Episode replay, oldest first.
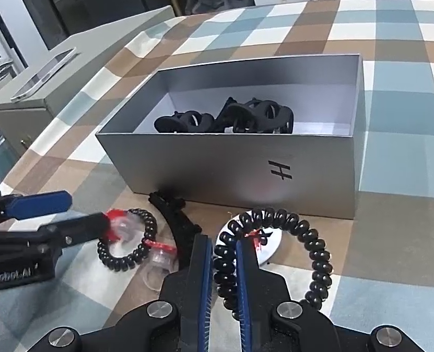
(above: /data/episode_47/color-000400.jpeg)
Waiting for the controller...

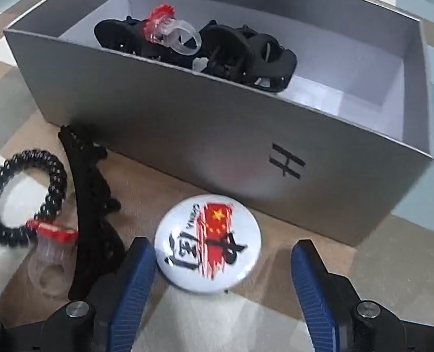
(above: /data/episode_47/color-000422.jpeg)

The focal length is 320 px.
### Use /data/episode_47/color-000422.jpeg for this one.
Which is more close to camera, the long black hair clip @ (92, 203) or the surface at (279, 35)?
the long black hair clip @ (92, 203)

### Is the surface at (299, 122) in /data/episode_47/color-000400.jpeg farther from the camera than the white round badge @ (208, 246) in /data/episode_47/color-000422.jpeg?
yes

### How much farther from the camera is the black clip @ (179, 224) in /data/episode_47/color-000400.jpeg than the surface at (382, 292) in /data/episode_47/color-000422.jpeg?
9.7 centimetres

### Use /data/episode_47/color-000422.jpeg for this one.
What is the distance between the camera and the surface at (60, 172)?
14.2 centimetres

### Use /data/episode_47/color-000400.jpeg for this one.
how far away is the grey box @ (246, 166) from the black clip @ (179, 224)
6.3 centimetres

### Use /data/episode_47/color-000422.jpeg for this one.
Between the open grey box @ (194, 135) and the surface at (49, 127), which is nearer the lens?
the open grey box @ (194, 135)

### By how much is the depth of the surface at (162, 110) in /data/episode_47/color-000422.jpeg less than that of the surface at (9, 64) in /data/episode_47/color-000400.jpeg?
135.1 centimetres

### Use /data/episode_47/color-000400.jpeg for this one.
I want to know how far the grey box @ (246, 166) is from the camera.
18.8 centimetres

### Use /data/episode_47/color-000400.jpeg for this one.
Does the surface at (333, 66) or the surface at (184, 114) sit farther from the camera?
the surface at (184, 114)

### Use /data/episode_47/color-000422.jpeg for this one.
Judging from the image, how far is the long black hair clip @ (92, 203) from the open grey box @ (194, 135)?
5.4 centimetres

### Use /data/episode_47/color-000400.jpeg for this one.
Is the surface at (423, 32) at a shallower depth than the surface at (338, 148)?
no

